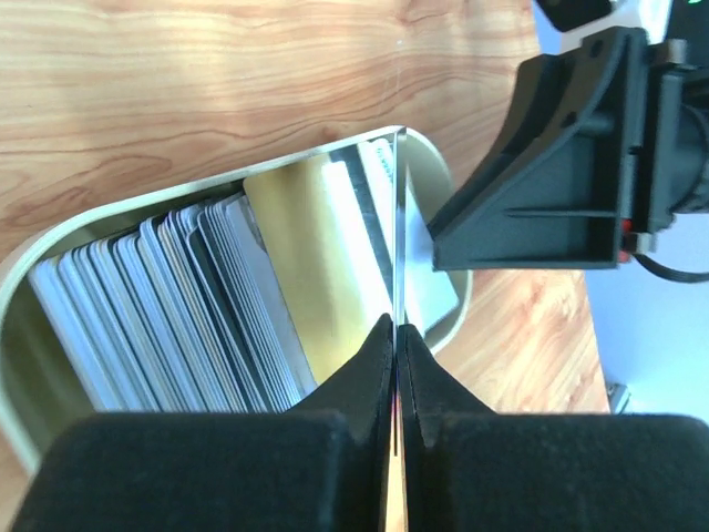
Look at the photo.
Determine whether the surface at (248, 213) is positioned at a distance of less than 7.2 centimetres from the camera. Reply YES or NO.
Answer:
NO
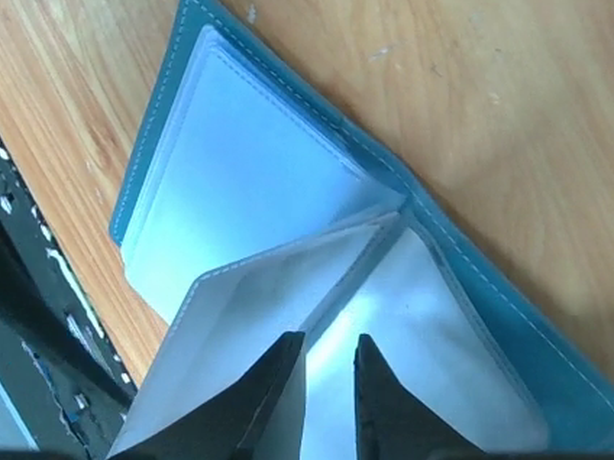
Determine whether the surface at (384, 90) is positioned at a distance of less than 30 centimetres from the camera. Reply YES or NO.
Answer:
YES
